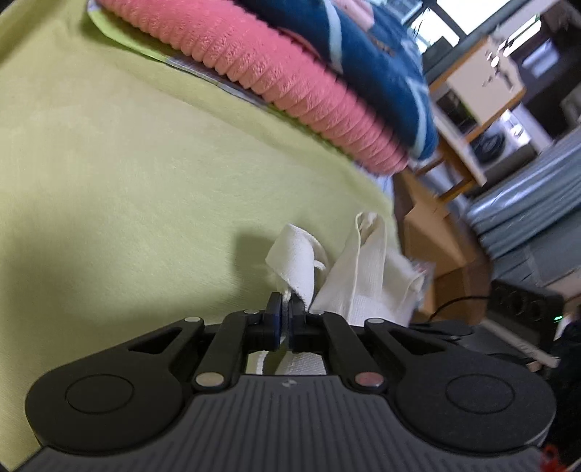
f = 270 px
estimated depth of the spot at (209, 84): 0.27 m
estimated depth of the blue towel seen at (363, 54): 0.26 m
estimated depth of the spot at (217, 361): 0.07 m
